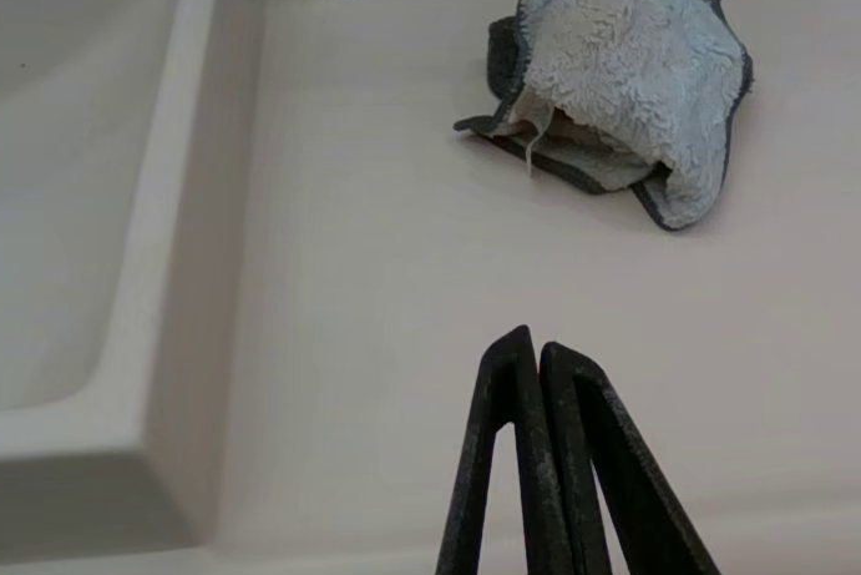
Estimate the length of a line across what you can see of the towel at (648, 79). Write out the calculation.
True size ~ 9.5 cm
Edge pixels: (510, 15), (733, 119)
Size in pixels = sqrt((733 - 510)**2 + (119 - 15)**2) = 246 px
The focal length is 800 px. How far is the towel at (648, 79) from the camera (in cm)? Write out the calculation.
Depth = focal length * true size / size in pixels = 800 * 9.5 / 246 = 30.9 cm
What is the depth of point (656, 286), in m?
0.297
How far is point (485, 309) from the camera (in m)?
0.289
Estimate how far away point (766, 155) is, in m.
0.340
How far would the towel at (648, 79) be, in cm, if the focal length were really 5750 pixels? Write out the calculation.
Depth = focal length * true size / size in pixels = 5750 * 9.5 / 246 = 222.1 cm
